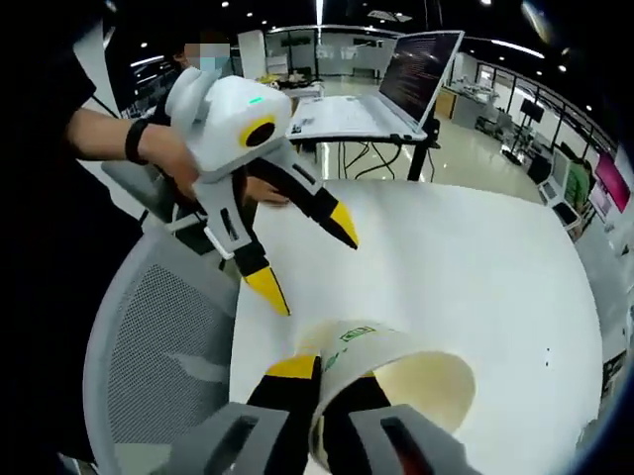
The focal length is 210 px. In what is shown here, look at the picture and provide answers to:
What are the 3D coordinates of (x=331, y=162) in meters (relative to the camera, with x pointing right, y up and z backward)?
(0.121, 0.867, -1.852)

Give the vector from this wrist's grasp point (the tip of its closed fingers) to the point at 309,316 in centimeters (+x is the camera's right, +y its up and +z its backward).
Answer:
(-2.4, -3.3, -15.8)

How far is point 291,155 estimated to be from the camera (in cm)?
16.8

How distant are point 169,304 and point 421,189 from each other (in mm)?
557

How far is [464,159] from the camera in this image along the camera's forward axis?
2022 mm

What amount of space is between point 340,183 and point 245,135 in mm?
384

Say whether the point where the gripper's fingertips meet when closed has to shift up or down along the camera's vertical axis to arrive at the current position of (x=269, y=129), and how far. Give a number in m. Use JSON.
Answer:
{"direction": "up", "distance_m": 0.135}

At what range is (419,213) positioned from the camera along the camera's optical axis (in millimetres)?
404

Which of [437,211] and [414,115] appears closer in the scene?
[414,115]

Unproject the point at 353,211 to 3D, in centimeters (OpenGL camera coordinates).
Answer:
(6.9, 8.5, -40.6)

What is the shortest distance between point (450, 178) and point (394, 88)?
6.032 feet

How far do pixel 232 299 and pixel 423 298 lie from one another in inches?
12.22

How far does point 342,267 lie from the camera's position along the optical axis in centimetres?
33.2

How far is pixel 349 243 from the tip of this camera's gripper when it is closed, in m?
0.10

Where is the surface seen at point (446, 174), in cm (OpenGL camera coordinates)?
(133.7, 83.1, -178.0)

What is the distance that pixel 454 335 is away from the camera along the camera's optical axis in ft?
0.83

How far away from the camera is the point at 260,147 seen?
0.465 feet

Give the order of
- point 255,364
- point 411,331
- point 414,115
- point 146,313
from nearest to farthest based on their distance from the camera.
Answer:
point 146,313 < point 255,364 < point 411,331 < point 414,115

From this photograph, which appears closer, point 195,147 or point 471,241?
point 195,147

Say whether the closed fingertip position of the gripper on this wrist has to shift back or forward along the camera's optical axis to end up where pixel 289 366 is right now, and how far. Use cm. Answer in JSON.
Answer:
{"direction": "back", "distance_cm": 4.1}

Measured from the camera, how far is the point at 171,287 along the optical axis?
0.23 m

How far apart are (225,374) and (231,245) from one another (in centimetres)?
27.9

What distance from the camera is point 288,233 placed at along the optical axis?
0.38 metres

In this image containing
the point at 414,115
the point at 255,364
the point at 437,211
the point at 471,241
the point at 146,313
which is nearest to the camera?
the point at 146,313

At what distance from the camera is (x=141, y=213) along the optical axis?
1.44 m

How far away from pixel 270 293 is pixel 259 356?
14.9cm

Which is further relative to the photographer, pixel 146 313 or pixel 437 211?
pixel 437 211
